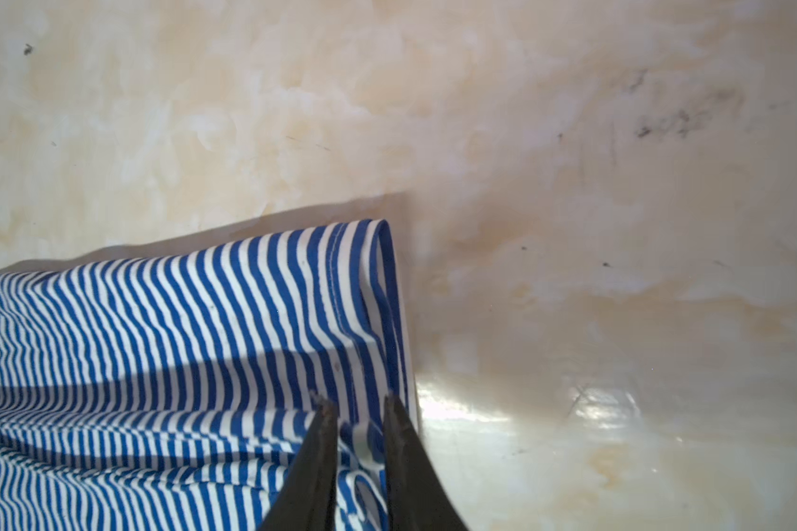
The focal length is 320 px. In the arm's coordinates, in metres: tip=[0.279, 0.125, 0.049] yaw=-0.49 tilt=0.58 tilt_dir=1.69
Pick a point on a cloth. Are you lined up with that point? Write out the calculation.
Cloth: pixel (120, 386)
Spot straight below the gripper: (384, 375)
Gap right in the picture: about -0.152 m
Gap up in the picture: about -0.027 m
Picture right, in the arm's axes = (cos(yaw), sin(yaw)) = (cos(-0.49), sin(-0.49)) = (0.882, -0.471)
Picture up, in the arm's axes = (-sin(yaw), cos(yaw)) = (0.471, 0.882)
Move = gap right * picture right + gap up * picture up = -0.152 * (0.882, -0.471) + (-0.027) * (0.471, 0.882) = (-0.147, 0.048) m
New position = tip + move = (0.279, 0.125) + (-0.147, 0.048) = (0.132, 0.173) m
Distance to move = sqrt((-0.147)^2 + 0.048^2) = 0.155 m
Lined up (within 0.02 m)? 0.155 >= 0.02, so no
